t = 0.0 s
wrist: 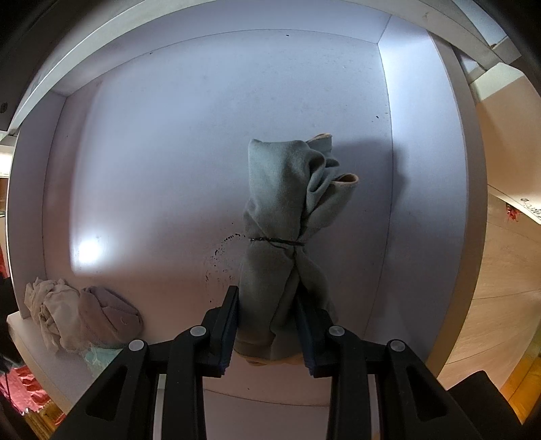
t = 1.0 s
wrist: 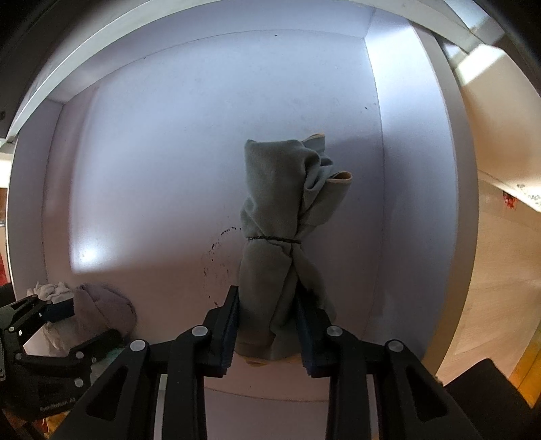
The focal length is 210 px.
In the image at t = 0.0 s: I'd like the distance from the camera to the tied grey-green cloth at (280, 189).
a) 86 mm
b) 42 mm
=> a
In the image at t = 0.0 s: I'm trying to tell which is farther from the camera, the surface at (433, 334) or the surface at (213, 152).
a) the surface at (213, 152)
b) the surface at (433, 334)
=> a
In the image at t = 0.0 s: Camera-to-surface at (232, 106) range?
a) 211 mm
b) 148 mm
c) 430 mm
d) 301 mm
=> b
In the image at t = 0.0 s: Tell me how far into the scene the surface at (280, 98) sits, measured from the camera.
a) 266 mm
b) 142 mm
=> b
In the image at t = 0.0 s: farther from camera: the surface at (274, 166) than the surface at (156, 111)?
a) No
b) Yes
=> a
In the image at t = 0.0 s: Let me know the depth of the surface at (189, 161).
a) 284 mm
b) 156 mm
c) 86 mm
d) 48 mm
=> b
